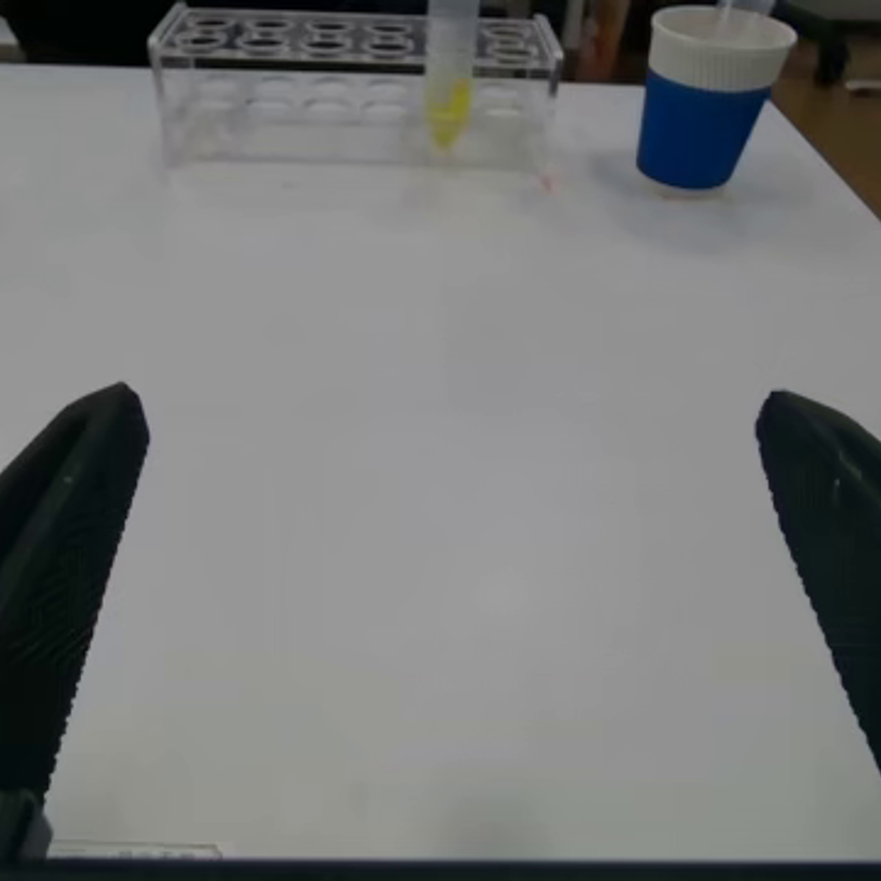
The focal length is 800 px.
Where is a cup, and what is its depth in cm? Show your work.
Position in the image: (718, 47)
Endpoints: (646, 93), (763, 106)
Apparent size = sqrt((763 - 646)^2 + (106 - 93)^2) = 118 px
Real size ≈ 6.5 cm
Distance from the camera = focal length * real size / apparent size = 800 * 6.5 / 118 = 44.1 cm
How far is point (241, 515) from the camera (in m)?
0.293
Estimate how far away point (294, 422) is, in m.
0.331
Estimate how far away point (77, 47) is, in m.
1.204
